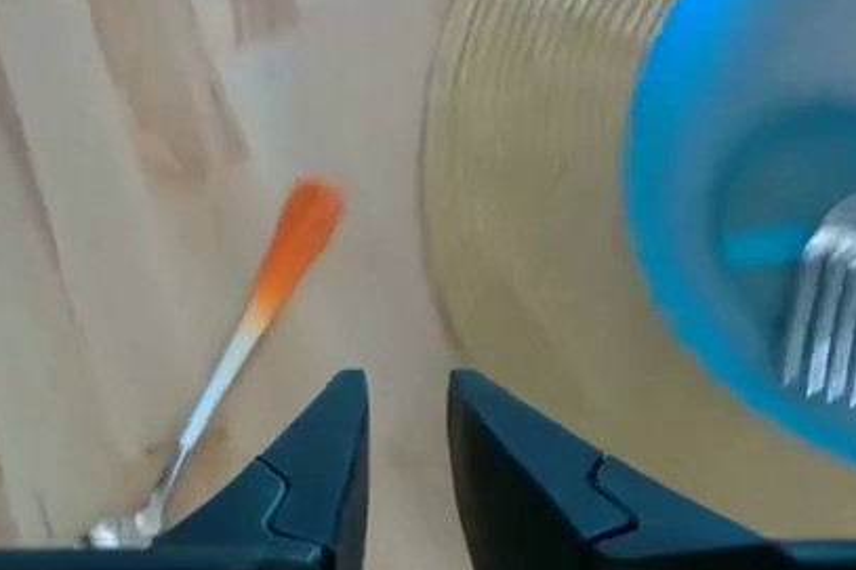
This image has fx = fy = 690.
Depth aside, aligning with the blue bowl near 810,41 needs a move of 0.144 metres right and 0.055 metres up.
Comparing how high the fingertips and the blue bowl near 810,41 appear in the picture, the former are lower.
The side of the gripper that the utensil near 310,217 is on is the left.
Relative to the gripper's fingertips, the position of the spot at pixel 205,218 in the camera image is higher.
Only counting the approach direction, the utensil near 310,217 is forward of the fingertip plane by 0.160 metres.
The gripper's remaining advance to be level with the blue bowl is 0.152 metres.
